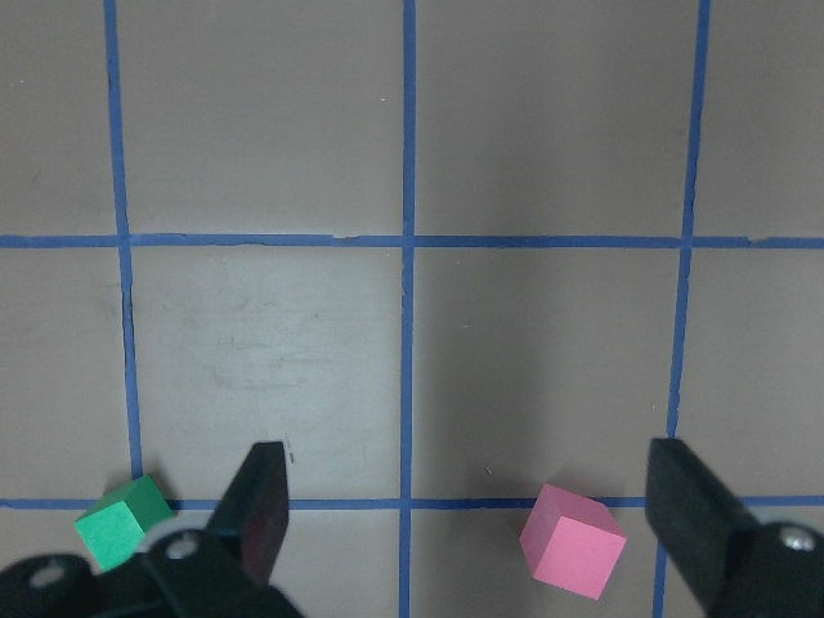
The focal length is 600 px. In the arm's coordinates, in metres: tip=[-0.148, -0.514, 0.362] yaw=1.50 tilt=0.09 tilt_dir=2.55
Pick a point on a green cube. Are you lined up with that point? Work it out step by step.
Green cube: at (116, 524)
Spot straight below the gripper: (425, 299)
Error right in the image ~ -0.254 m
Error up in the image ~ -0.174 m
Image right, in the arm's axes = (cos(yaw), sin(yaw)) = (cos(1.50), sin(1.50)) = (0.071, 0.997)
Image up, in the arm's axes = (-sin(yaw), cos(yaw)) = (-0.997, 0.071)
Move = error right * image right + error up * image up = -0.254 * (0.071, 0.997) + (-0.174) * (-0.997, 0.071) = (0.155, -0.266) m
Target = tip + move = (-0.148, -0.514) + (0.155, -0.266) = (0.007, -0.780) m
Length of the move = sqrt(0.155**2 + (-0.266)**2) = 0.308 m
Lined up (within 0.02 m)? 0.308 >= 0.02, so no
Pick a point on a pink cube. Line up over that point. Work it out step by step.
Pink cube: at (573, 541)
Spot straight below the gripper: (425, 299)
Error right in the image ~ 0.116 m
Error up in the image ~ -0.192 m
Image right, in the arm's axes = (cos(yaw), sin(yaw)) = (cos(1.50), sin(1.50)) = (0.071, 0.997)
Image up, in the arm's axes = (-sin(yaw), cos(yaw)) = (-0.997, 0.071)
Move = error right * image right + error up * image up = 0.116 * (0.071, 0.997) + (-0.192) * (-0.997, 0.071) = (0.200, 0.102) m
Target = tip + move = (-0.148, -0.514) + (0.200, 0.102) = (0.052, -0.412) m
Length of the move = sqrt(0.200**2 + 0.102**2) = 0.225 m
Lined up already (within 0.02 m)? 0.225 >= 0.02, so no
